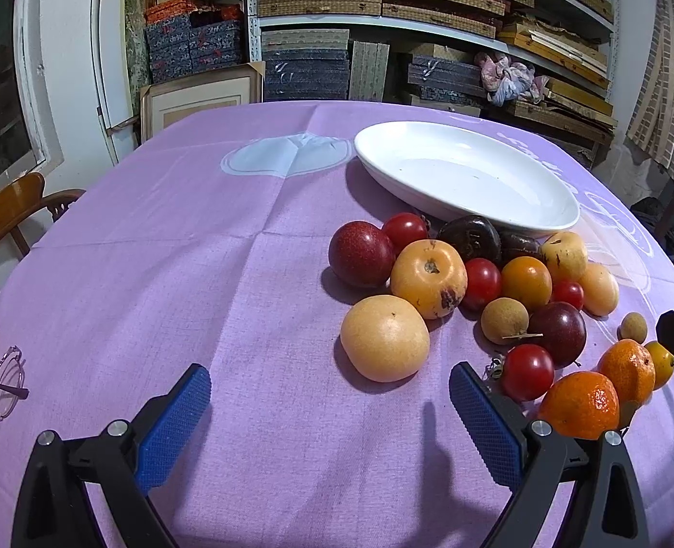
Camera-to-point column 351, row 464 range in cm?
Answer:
11.0 cm.
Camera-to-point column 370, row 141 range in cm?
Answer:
30.9 cm.
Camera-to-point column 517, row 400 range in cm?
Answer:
12.1 cm.
